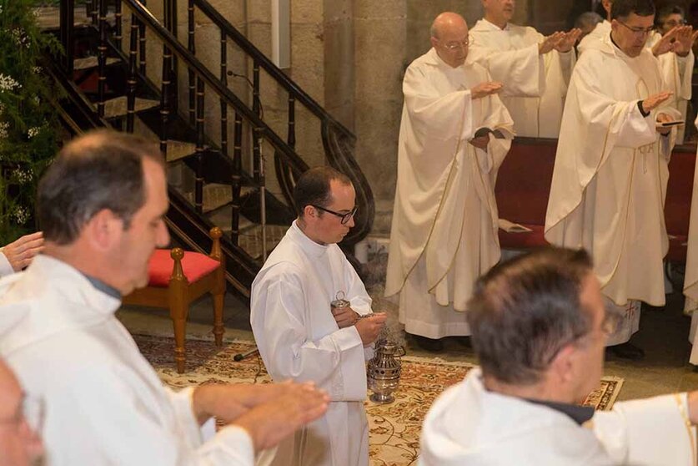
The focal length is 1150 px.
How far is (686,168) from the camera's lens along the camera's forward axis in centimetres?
742

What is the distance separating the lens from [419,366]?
21.7 ft

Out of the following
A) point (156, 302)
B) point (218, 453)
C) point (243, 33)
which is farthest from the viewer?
point (243, 33)

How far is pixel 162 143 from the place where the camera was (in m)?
7.14

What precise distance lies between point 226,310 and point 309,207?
144 inches

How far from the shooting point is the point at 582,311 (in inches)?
84.4

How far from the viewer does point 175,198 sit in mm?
7348

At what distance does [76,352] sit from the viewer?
2.22 meters

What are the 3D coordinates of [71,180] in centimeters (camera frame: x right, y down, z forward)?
(-55, -10, 225)

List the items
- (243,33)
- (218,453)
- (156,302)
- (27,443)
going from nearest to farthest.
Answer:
(27,443) < (218,453) < (156,302) < (243,33)

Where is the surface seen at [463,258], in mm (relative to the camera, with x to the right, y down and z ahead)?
(684, 152, 6863)

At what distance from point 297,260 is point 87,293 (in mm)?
1882

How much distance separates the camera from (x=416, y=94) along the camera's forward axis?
22.1 feet

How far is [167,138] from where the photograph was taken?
788 centimetres

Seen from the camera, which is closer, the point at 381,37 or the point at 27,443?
the point at 27,443

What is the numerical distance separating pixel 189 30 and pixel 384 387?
3.79 metres

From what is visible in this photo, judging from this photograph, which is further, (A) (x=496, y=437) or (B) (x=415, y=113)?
(B) (x=415, y=113)

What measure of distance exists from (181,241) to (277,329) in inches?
135

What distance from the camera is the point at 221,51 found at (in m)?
8.13

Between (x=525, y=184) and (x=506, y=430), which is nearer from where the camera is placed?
(x=506, y=430)

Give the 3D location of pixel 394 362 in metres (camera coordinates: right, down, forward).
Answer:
(0.20, 0.59, 5.22)

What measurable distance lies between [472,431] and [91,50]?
7.68 meters

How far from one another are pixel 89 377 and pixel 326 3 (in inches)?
257
